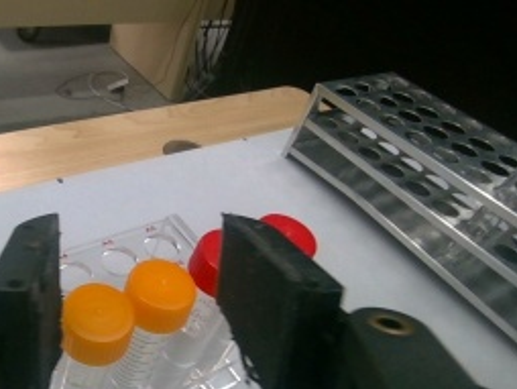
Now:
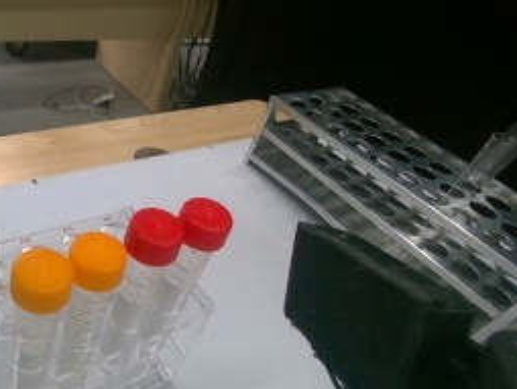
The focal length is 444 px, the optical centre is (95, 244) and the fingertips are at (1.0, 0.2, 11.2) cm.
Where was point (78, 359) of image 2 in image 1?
out of view
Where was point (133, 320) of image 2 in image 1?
[189, 353]
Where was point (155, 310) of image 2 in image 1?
[213, 339]
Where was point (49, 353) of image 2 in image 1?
out of view
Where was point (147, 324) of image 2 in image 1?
[203, 355]
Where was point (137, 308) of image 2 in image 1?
[195, 341]
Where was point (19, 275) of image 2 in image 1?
[71, 320]
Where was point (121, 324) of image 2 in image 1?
[175, 357]
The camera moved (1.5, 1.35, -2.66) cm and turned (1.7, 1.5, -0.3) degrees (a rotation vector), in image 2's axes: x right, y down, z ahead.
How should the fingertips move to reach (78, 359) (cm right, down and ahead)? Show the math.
Same point in image 1: out of view, so can't triangulate
Estimated depth ~ 19.0 cm
Right of the camera = (x - centre x) * depth / focal length = (78 - 95) * 19.0 / 444 = -0.7 cm
Down from the camera = (y - centre y) * depth / focal length = (359 - 244) * 19.0 / 444 = 4.9 cm
From the fingertips = (right, down, depth) - fingertips = (-0.7, 4.9, 19.0) - (1.0, 0.2, 11.2) = (-1.7, 4.7, 7.8) cm
Would closing now pinch that exact spot? no
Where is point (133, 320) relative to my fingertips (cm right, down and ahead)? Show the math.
Same point in image 1: (189, 353)
Lens distortion: small
Without the rotation = (189, 353) rotated by (-1.7, -1.5, 0.3) degrees = (177, 367)
Shift in y = 367 - 320 = 47 px
Pixels from centre = 367 - 244 = 123 px
Depth = (focal length * move down - pixels from centre * move ahead) / shift = (444 * 1.35 - 123 * (-2.66)) / 47 = (599.4 - (-327.18)) / 47 = 926.58 / 47 = 19.7 cm
Right of the camera = (x - centre x) * depth / focal length = (133 - 95) * 19.7 / 444 = 1.7 cm
Down from the camera = (y - centre y) * depth / focal length = (320 - 244) * 19.7 / 444 = 3.4 cm
From the fingertips = (right, down, depth) - fingertips = (1.7, 3.4, 19.7) - (1.0, 0.2, 11.2) = (0.7, 3.2, 8.5) cm
Would closing now pinch that exact spot? no
